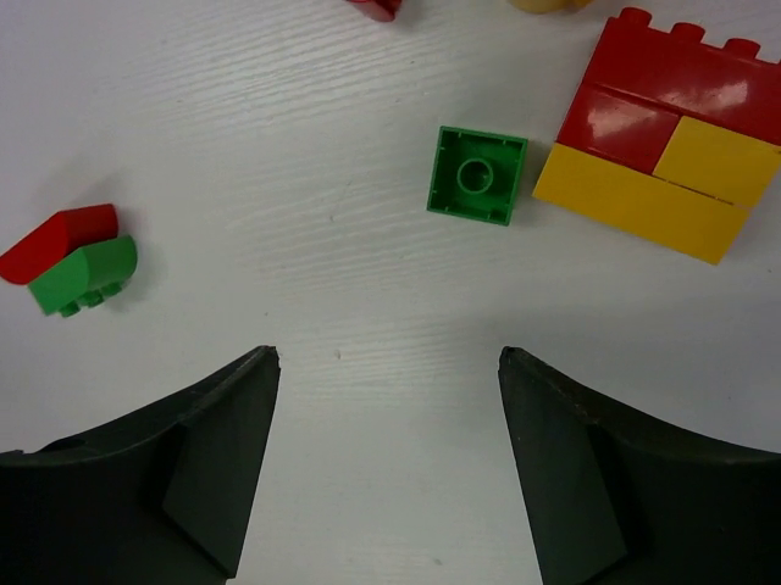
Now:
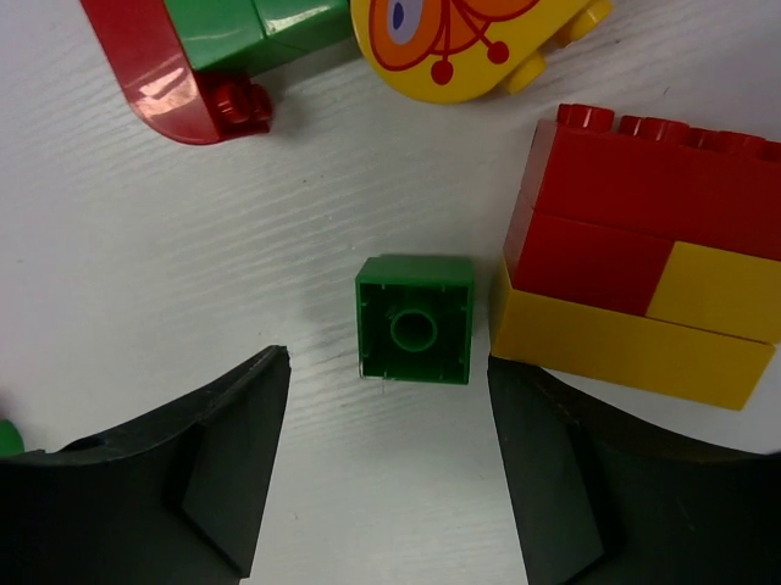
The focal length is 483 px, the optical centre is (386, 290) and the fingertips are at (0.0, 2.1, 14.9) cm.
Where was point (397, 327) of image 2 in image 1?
[462, 171]
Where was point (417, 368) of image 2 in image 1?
[472, 207]
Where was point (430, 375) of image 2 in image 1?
[480, 214]
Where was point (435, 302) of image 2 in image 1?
[495, 156]
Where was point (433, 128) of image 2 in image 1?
[520, 31]
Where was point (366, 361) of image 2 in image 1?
[434, 196]
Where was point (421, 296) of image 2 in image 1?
[486, 149]
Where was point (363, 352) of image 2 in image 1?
[433, 189]
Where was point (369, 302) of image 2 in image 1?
[446, 148]
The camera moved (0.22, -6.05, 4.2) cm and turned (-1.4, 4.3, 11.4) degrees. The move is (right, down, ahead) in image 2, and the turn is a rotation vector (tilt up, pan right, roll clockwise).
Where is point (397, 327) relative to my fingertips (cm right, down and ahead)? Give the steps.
Same point in image 1: (462, 171)
Lens distortion: small
Corrected for the turn = (462, 171) rotated by (1.4, -4.3, -11.4) degrees = (400, 150)
Shift in y = 150 - 327 = -177 px
Pixels from centre = 150 - 290 = -140 px
Depth = (focal length × move down - pixels from centre × move ahead) / shift = (483 × (-6.05) - (-140) × 4.2) / (-177) = (-2922.15 - (-588)) / (-177) = -2334.15 / (-177) = 13.2 cm
Right of the camera = (x - centre x) × depth / focal length = (397 - 386) × 13.2 / 483 = 0.3 cm
Down from the camera = (y - centre y) × depth / focal length = (327 - 290) × 13.2 / 483 = 1.0 cm
From the fingertips = (right, down, depth) - fingertips = (0.3, 1.0, 13.2) - (0.0, 2.1, 14.9) = (0.3, -1.1, -1.7) cm
Is that point where the fingertips would close? no
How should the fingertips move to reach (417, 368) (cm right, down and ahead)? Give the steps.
Same point in image 1: (472, 207)
Lens distortion: small
Corrected for the turn = (472, 207) rotated by (1.4, -4.3, -11.4) degrees = (416, 184)
Shift in y = 184 - 368 = -184 px
Pixels from centre = 184 - 290 = -106 px
Depth = (focal length × move down - pixels from centre × move ahead) / shift = (483 × (-6.05) - (-106) × 4.2) / (-184) = (-2922.15 - (-445.2)) / (-184) = -2476.95 / (-184) = 13.5 cm
Right of the camera = (x - centre x) × depth / focal length = (417 - 386) × 13.5 / 483 = 0.9 cm
Down from the camera = (y - centre y) × depth / focal length = (368 - 290) × 13.5 / 483 = 2.2 cm
From the fingertips = (right, down, depth) - fingertips = (0.9, 2.2, 13.5) - (0.0, 2.1, 14.9) = (0.9, 0.1, -1.4) cm
Is that point where the fingertips would close? yes
